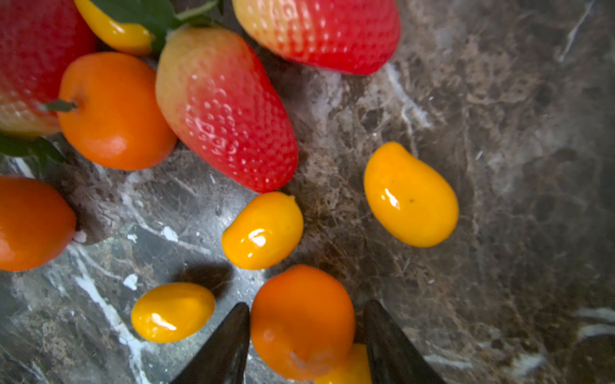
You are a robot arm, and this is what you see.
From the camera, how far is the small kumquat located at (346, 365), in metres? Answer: 0.089 m.
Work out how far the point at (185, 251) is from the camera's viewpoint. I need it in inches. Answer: 4.5 in.
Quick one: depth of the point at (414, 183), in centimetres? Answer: 7.6 cm.
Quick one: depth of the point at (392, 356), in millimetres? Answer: 66 mm.
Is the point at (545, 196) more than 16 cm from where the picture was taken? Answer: No.
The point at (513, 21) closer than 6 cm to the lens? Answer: No.
